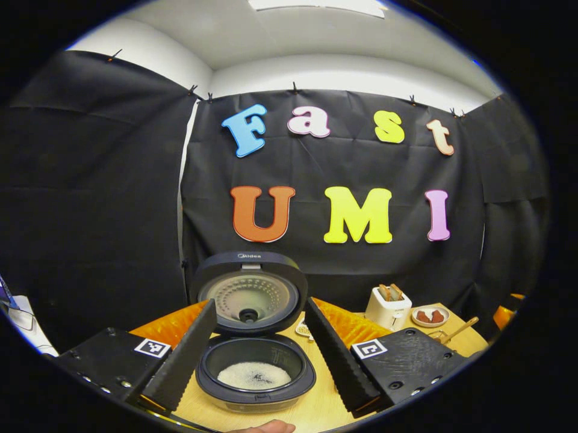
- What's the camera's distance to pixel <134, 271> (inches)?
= 24.8
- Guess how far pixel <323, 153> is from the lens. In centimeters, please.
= 86.6
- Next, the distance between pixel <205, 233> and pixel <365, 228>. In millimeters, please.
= 761
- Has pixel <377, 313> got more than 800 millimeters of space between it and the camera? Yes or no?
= No
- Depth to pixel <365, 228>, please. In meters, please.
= 0.832
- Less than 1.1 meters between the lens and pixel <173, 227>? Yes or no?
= Yes
